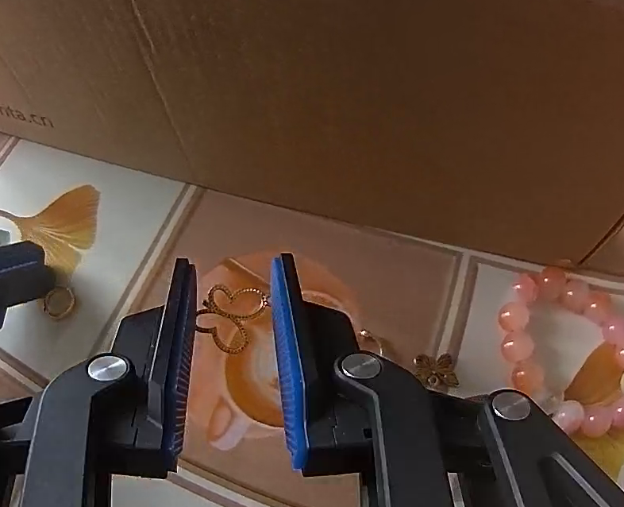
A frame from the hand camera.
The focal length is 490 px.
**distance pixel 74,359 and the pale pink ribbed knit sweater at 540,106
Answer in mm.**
The camera can't see the pale pink ribbed knit sweater from here.

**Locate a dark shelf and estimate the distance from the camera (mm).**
I can't spot any dark shelf.

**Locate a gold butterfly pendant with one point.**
232,307

